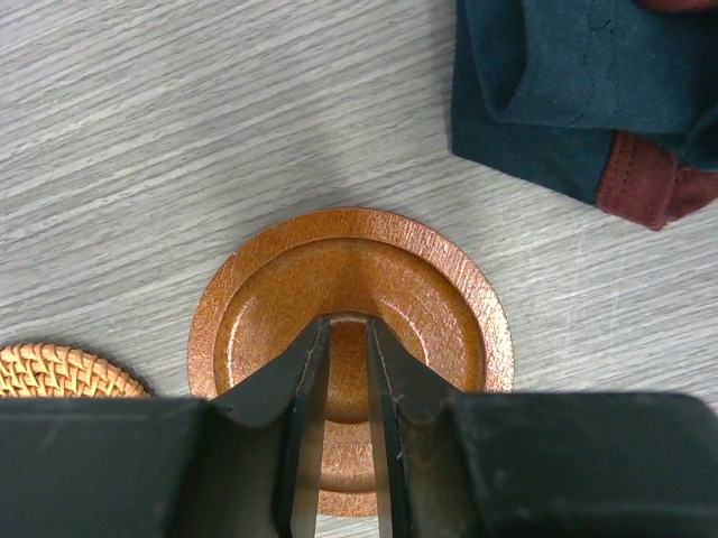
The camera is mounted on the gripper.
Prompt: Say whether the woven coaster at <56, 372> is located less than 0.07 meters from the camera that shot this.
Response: no

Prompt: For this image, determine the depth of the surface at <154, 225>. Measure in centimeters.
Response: 15.2 centimeters

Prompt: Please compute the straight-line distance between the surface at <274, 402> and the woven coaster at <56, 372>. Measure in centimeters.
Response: 12.7 centimeters

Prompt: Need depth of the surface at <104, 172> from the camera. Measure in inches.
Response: 5.8 inches

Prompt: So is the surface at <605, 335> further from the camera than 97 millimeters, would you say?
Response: yes

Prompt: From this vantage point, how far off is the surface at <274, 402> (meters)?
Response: 0.076 meters

